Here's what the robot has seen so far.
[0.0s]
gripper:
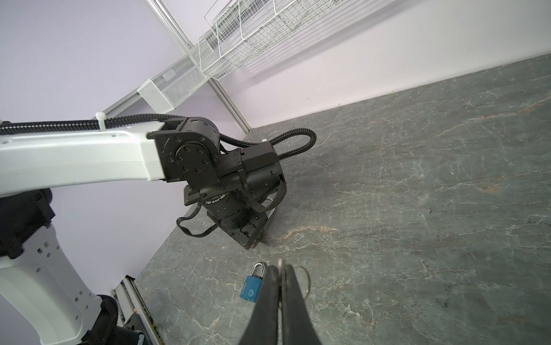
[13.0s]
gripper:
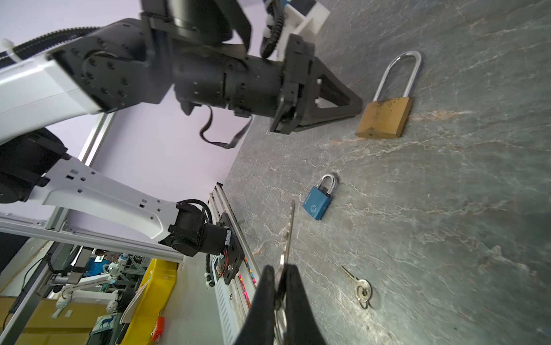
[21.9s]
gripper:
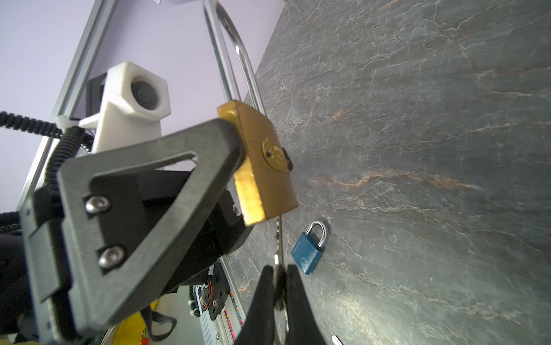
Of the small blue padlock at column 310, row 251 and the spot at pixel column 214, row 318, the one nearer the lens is the small blue padlock at column 310, row 251.
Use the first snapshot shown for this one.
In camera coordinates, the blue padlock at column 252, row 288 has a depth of 7.6cm.
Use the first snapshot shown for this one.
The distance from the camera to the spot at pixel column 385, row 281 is 26.0cm.
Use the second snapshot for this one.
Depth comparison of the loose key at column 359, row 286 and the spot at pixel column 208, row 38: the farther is the loose key at column 359, row 286.
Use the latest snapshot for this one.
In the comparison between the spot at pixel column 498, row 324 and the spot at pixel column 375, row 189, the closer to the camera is the spot at pixel column 498, row 324.
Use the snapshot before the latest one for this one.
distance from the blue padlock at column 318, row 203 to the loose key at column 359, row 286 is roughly 10.2cm
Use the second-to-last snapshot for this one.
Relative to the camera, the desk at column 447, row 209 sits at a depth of 16.7cm.
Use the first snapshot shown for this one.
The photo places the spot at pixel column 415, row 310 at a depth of 22.6cm.
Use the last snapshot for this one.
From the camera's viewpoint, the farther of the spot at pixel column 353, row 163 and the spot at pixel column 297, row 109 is the spot at pixel column 297, row 109.
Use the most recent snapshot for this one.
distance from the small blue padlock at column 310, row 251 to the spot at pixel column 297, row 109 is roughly 25.1cm
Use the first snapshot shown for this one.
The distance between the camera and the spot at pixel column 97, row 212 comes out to 59.9cm.
